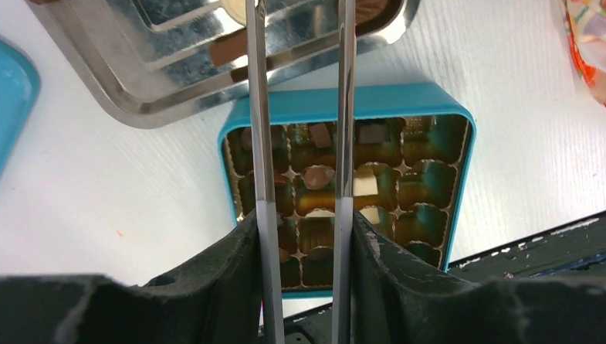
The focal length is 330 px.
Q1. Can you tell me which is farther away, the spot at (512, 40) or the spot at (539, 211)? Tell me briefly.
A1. the spot at (539, 211)

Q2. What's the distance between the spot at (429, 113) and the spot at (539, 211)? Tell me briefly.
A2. 21.5cm

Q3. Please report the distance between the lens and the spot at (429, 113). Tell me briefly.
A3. Close to 21.9cm.

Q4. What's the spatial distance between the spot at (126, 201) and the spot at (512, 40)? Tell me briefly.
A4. They're about 36.9cm apart.

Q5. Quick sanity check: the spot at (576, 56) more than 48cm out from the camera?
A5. No.

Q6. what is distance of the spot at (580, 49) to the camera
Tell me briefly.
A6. It's 24.0cm away.

